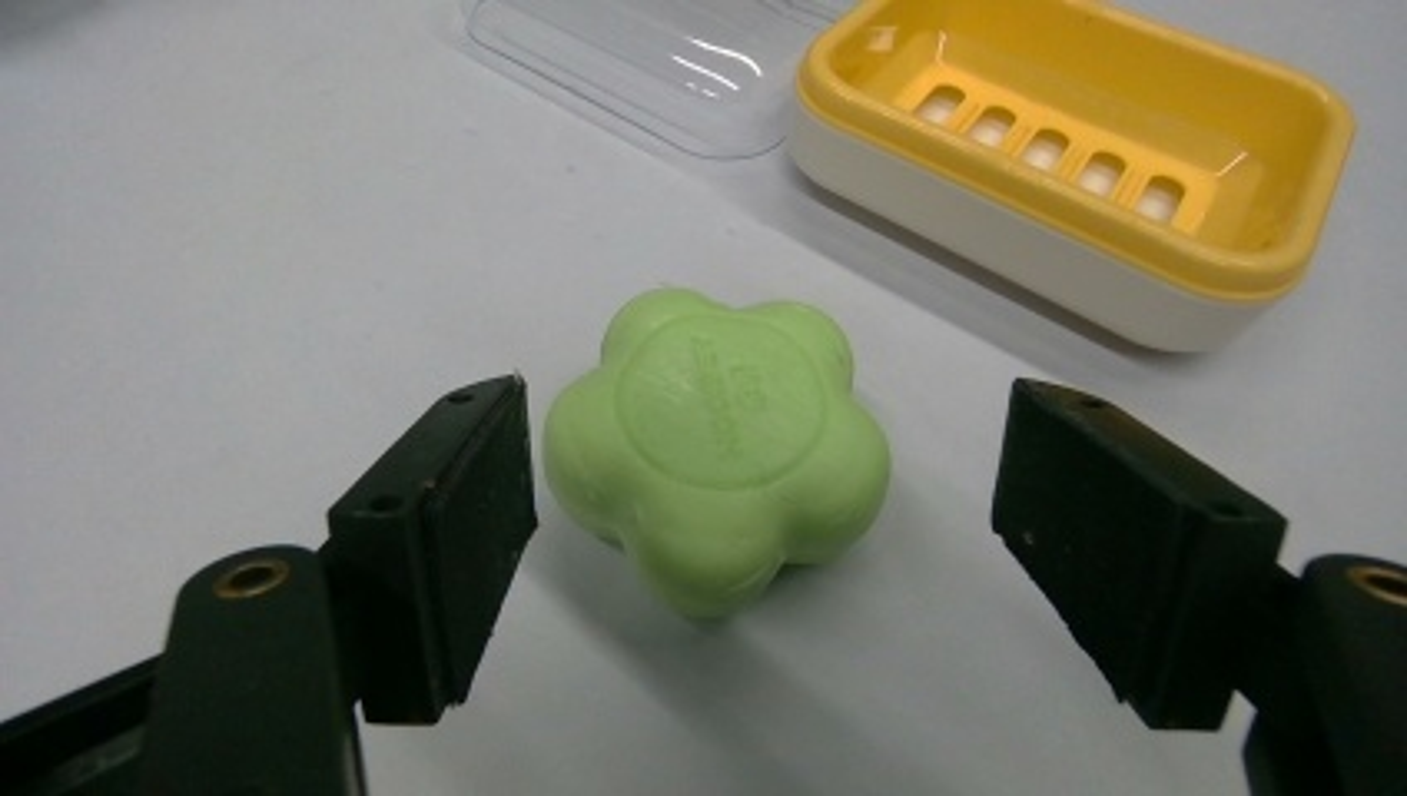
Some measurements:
Input: Test: the soap width greater than 10 centimeters?
Output: no
Input: depth of the soap
Report lengths in centimetres. No need to be exact.
Output: 13 centimeters
